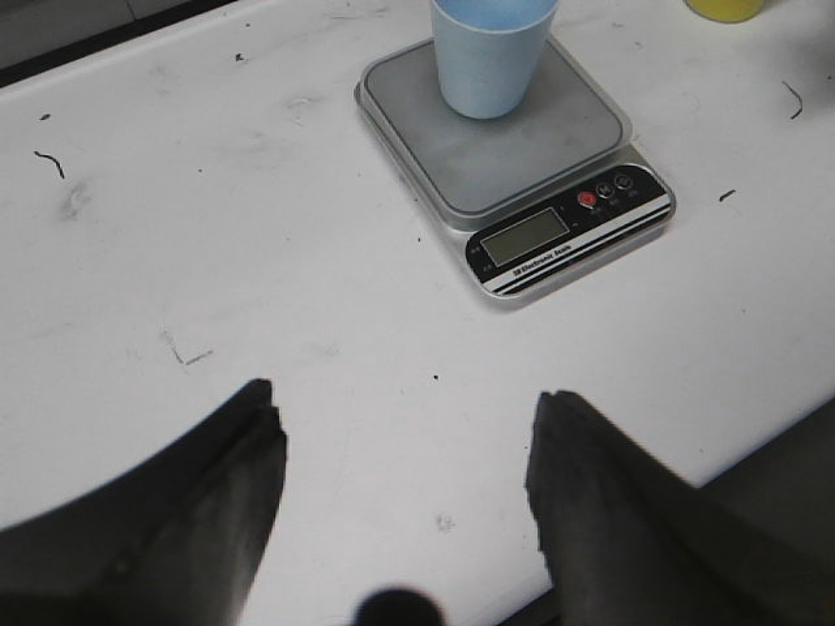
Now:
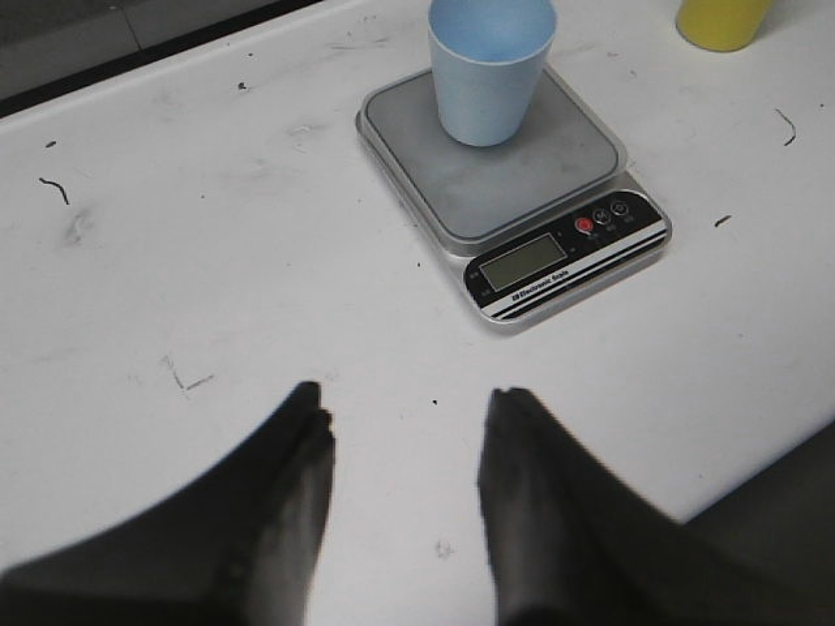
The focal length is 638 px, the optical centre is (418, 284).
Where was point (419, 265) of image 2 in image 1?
[419, 240]
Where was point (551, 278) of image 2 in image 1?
[553, 253]
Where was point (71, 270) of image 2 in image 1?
[67, 245]
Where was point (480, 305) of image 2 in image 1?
[481, 281]
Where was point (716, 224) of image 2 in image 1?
[721, 199]
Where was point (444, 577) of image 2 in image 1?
[444, 550]
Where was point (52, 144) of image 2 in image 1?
[47, 116]
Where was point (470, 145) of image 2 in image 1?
[471, 117]
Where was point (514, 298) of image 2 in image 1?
[516, 273]
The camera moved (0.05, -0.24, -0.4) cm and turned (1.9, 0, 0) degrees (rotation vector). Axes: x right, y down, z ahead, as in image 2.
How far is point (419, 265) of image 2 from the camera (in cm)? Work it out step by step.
Same point in image 1: (419, 240)
Lens distortion: small
Without the rotation = (419, 240) rotated by (-1.9, 0, 0) degrees = (419, 261)
Parallax in y = 261 - 265 = -4 px, too small to triangulate
Estimated depth ~ 43.0 cm
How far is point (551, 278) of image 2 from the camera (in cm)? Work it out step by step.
Same point in image 1: (553, 253)
Lens distortion: small
Without the rotation = (553, 253) rotated by (-1.9, 0, 0) degrees = (553, 274)
Parallax in y = 274 - 278 = -4 px, too small to triangulate
Estimated depth ~ 40.1 cm
